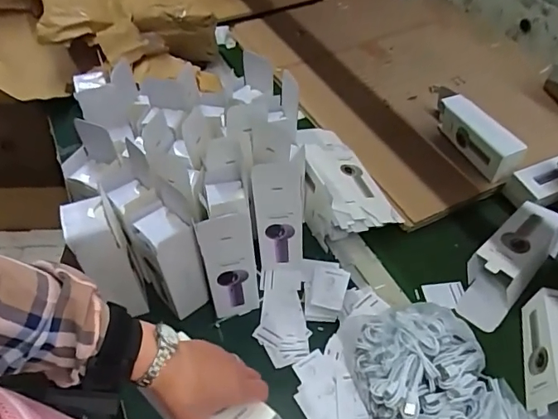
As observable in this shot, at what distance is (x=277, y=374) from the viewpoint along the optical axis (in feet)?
2.257

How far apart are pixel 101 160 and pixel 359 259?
452mm

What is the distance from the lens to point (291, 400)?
66.1cm

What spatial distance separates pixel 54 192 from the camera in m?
1.290

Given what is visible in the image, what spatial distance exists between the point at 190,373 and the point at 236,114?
387mm

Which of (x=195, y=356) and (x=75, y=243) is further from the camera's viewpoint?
(x=75, y=243)

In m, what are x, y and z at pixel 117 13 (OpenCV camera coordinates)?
(-0.399, -0.486, 1.193)

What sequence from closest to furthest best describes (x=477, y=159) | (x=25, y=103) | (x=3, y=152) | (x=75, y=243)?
(x=75, y=243)
(x=477, y=159)
(x=25, y=103)
(x=3, y=152)

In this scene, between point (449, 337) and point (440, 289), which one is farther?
point (440, 289)

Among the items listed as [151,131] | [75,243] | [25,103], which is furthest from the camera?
[25,103]

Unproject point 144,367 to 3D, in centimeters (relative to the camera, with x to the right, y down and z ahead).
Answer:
(-12.5, 14.6, 44.6)

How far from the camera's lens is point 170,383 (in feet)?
1.529

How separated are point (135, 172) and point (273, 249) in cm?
24.3

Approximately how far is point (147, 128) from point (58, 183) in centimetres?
63.5

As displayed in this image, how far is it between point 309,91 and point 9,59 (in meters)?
0.774

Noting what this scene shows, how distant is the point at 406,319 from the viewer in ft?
2.158

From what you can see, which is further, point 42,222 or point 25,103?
point 42,222

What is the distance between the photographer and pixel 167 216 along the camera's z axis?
0.671 m

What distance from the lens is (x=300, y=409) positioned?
0.648m

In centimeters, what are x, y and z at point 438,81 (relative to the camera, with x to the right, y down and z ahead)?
(37.9, -30.4, 114.4)

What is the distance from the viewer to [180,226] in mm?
642

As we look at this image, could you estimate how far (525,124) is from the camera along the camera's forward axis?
3.748ft

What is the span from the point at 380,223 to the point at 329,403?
1.038ft
